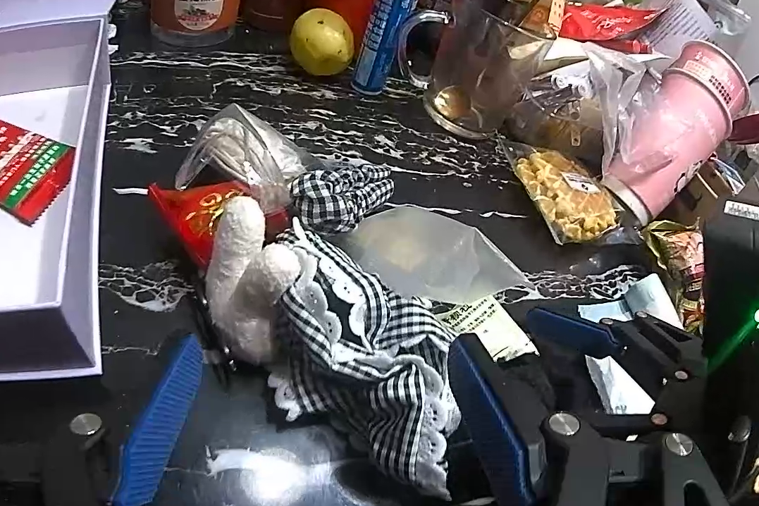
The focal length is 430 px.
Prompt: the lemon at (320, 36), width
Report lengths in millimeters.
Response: Around 51 millimeters, I'd say.

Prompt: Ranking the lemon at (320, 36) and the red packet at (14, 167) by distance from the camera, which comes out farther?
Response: It's the lemon.

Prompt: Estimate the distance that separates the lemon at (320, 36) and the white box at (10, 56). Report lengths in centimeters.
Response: About 23.8 centimeters.

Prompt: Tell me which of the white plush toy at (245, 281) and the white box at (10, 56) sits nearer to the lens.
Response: Looks like the white plush toy.

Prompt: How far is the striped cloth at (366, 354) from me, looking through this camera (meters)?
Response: It's about 0.145 meters away.

